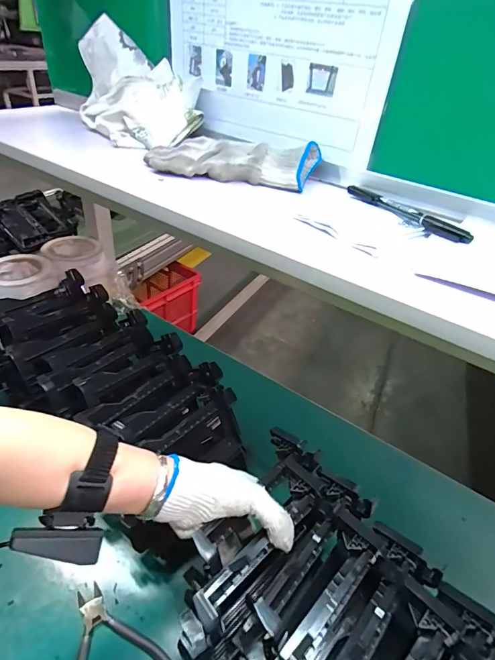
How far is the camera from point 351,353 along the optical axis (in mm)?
2070

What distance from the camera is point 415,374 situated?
188.2cm

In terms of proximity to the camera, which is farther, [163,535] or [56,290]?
[56,290]

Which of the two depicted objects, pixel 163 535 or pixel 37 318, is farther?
pixel 37 318

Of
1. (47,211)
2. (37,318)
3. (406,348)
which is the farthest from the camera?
(406,348)

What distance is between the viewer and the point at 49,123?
1.838 feet

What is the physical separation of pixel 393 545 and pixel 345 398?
1576mm

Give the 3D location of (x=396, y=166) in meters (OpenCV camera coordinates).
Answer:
(0.168, -0.185, 0.428)

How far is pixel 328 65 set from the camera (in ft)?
1.342

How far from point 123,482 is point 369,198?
369 mm

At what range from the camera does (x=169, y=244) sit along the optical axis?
117.4 cm

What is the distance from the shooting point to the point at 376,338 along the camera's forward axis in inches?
80.58

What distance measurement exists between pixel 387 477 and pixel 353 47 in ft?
1.913

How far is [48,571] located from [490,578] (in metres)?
0.559

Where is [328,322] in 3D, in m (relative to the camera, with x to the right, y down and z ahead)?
(0.478, -0.041, 2.219)

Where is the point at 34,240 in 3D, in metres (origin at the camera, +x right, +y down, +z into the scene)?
(-0.565, -0.238, 1.004)

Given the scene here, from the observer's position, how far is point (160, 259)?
1181 millimetres

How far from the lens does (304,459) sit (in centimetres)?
43.3

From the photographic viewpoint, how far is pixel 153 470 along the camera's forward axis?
0.343 m

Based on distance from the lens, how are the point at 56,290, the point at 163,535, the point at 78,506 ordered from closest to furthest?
the point at 78,506 < the point at 163,535 < the point at 56,290

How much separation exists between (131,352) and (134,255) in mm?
614

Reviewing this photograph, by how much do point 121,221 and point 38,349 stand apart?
768 millimetres

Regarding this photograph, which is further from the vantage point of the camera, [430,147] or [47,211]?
[47,211]
